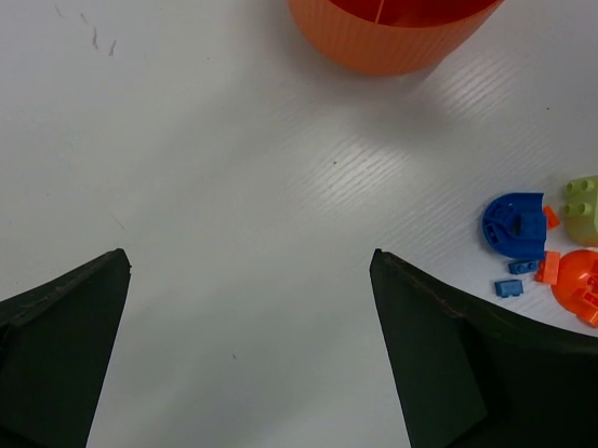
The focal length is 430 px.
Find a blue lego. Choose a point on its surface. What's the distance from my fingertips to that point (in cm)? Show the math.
Where the fingertips would meet: pixel (247, 261), depth ≈ 14.9 cm
Blue lego: pixel (514, 221), depth ≈ 29.8 cm
Forward = object depth - fingertip depth = 29.8 - 14.9 = 14.9 cm
Right of the fingertips ≈ 18.2 cm
Down from the fingertips ≈ -0.9 cm
Total distance = sqrt(forward^2 + right^2 + down^2) = sqrt(14.9^2 + 18.2^2 + (-0.9)^2) = 23.5 cm
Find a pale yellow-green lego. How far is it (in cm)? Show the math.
Position in the image: (585, 211)
Opposite edges: (586, 178), (586, 245)
Size in pixels = 245 - 178 = 67 px
Actual size ≈ 4.7 cm
Depth = focal length * actual size / size in pixels = 430 * 4.7 / 67 = 30.2 cm
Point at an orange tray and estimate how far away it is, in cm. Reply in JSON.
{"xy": [425, 5], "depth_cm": 30.7}
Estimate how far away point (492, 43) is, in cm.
31.8
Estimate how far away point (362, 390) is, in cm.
30.9
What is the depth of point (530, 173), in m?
0.310
